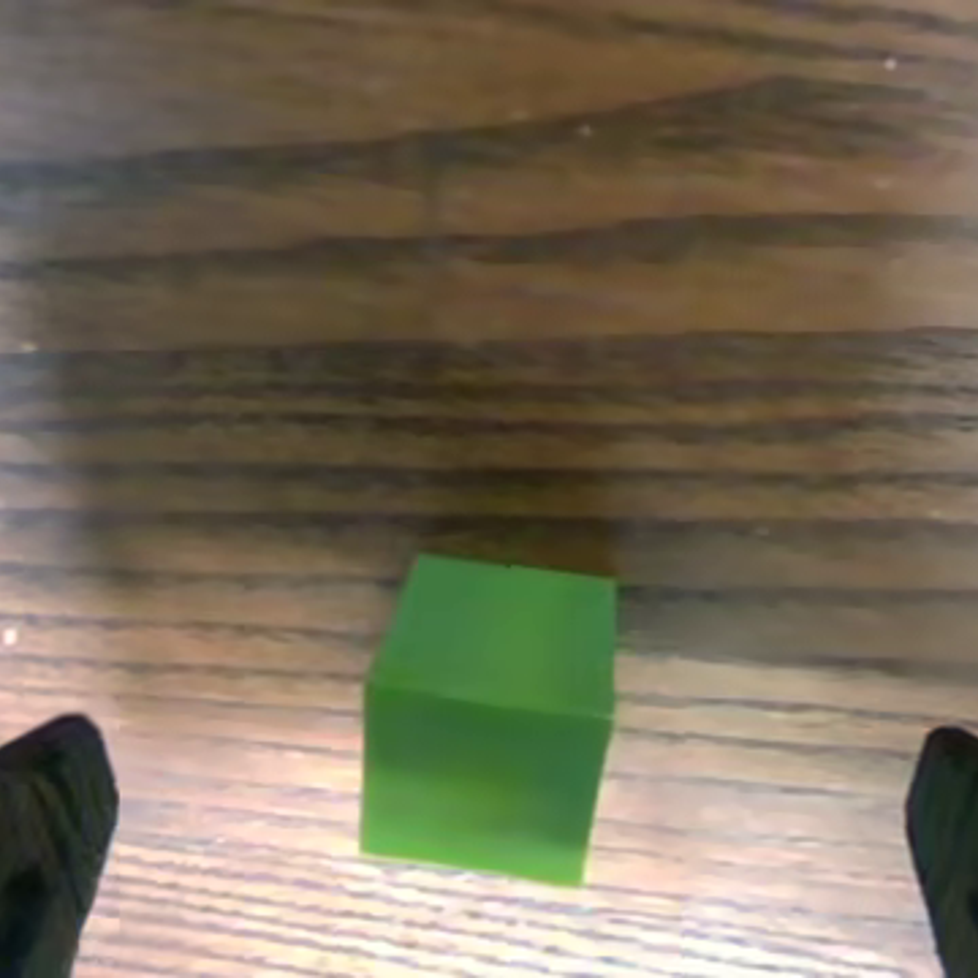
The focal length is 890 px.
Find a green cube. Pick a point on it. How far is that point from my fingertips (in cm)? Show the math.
Where the fingertips would meet: pixel (509, 772), depth ≈ 9.9 cm
Green cube: pixel (490, 683), depth ≈ 9.4 cm
Forward = object depth − fingertip depth = 9.4 − 9.9 = -0.5 cm
Right of the fingertips ≈ -0.2 cm
Down from the fingertips ≈ -1.1 cm
Distance = √(forward² + right² + down²) = √((-0.5)² + (-0.2)² + (-1.1)²) = 1.2 cm
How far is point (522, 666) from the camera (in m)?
0.097
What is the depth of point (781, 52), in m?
0.084
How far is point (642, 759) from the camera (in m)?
0.125
